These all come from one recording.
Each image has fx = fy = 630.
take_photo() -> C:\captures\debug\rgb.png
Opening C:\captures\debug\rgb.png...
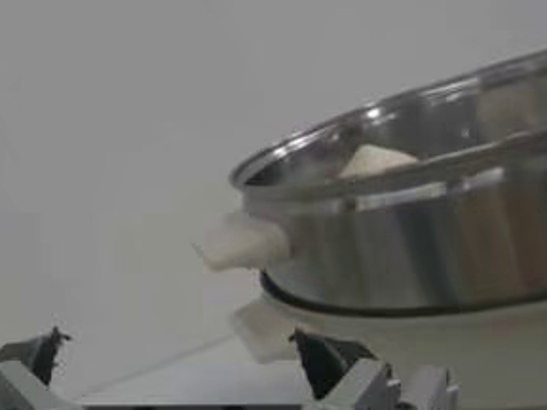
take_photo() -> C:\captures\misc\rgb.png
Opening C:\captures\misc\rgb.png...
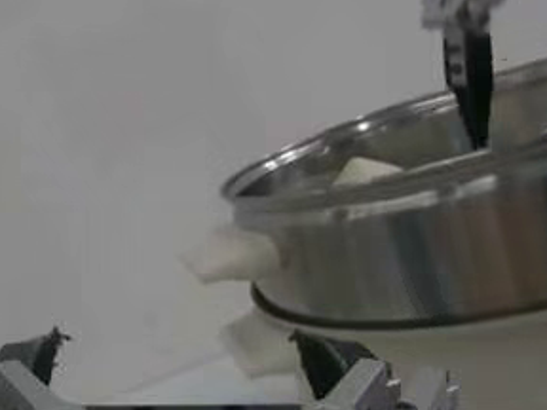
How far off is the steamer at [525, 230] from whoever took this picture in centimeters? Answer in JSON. {"value_cm": 27.7}
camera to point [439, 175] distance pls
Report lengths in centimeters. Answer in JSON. {"value_cm": 28.0}
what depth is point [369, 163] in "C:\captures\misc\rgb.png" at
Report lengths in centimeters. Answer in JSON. {"value_cm": 46.6}
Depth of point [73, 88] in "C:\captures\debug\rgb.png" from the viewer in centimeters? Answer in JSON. {"value_cm": 59.9}
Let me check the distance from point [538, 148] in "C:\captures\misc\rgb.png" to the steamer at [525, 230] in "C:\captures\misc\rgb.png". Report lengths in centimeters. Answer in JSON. {"value_cm": 3.3}
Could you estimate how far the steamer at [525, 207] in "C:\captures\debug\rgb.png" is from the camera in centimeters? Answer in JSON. {"value_cm": 28.2}
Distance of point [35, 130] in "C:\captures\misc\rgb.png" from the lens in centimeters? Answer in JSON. {"value_cm": 58.7}
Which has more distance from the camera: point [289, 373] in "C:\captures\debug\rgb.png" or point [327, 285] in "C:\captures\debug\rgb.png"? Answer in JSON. {"value": "point [289, 373] in \"C:\\captures\\debug\\rgb.png\""}
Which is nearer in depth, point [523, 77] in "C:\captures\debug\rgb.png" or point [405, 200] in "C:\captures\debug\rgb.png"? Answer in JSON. {"value": "point [405, 200] in \"C:\\captures\\debug\\rgb.png\""}
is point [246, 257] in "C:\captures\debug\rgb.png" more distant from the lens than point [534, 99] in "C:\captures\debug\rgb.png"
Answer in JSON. {"value": false}
